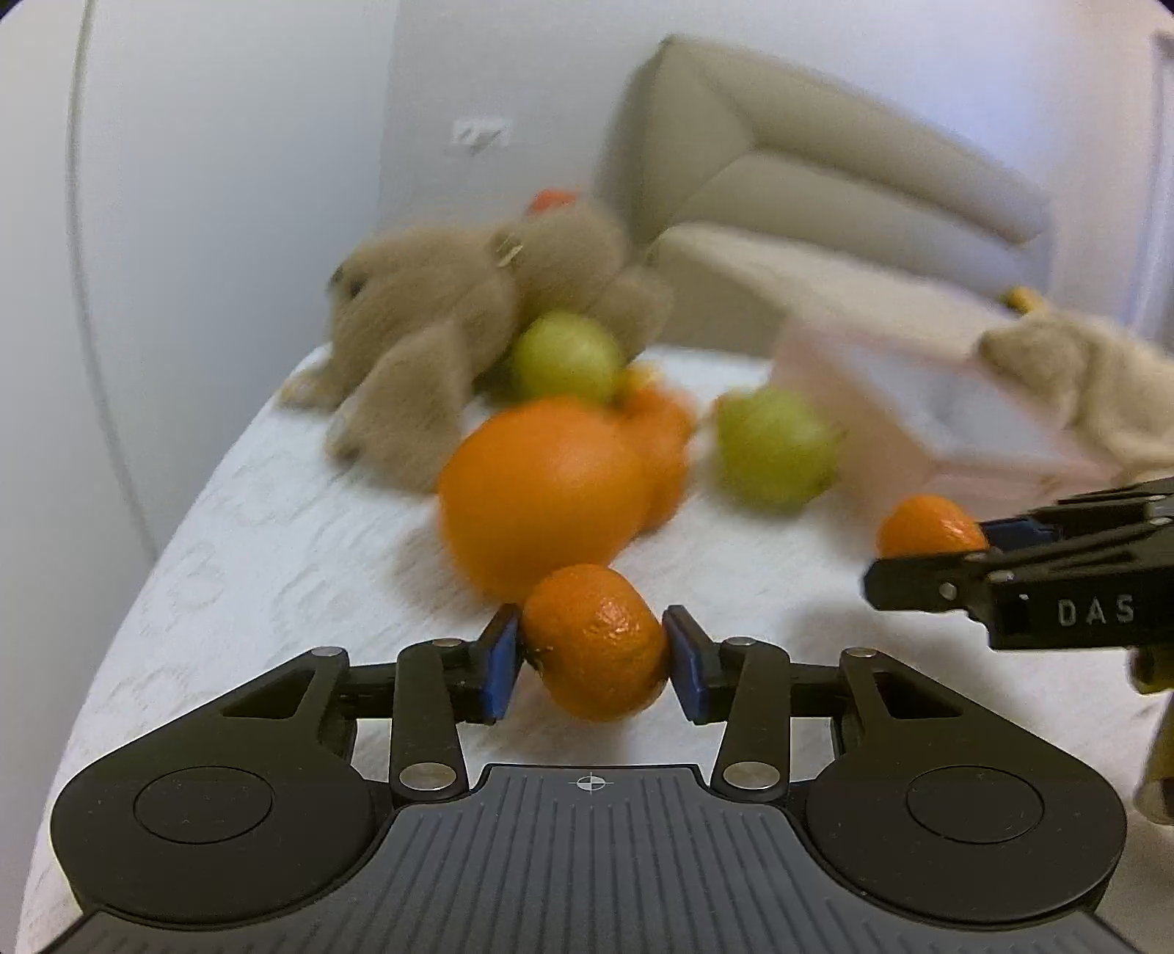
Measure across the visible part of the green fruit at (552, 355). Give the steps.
True size ≈ 6.5 cm
Edge pixels: (512, 353), (623, 359)
Apparent size = √((623 − 512)² + (359 − 353)²) = 111 px
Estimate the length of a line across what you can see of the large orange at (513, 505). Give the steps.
True size ≈ 7.2 cm
Edge pixels: (443, 538), (635, 451)
Apparent size = √((635 − 443)² + (538 − 451)²) = 211 px
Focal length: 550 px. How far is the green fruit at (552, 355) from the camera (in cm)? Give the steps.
Distance from the camera = focal length × true size ÷ apparent size = 550 × 6.5 ÷ 111 = 32.2 cm
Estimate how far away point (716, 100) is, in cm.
117.9
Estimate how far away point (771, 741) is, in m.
0.068
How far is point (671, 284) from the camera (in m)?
1.252
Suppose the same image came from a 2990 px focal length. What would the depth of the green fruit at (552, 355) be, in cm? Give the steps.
Distance from the camera = focal length × true size ÷ apparent size = 2990 × 6.5 ÷ 111 = 175.1 cm
